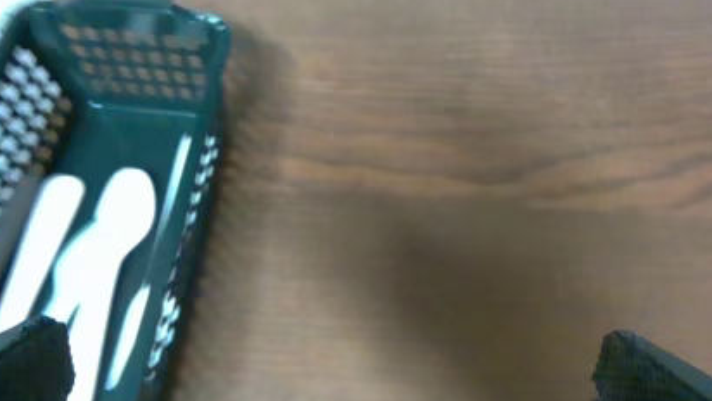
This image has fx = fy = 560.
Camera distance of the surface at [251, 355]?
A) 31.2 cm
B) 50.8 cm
A
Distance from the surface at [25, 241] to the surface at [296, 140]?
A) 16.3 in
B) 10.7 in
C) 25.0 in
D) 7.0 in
D
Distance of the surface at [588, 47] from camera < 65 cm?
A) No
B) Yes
B
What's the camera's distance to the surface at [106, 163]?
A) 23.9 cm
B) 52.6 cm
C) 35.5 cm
C
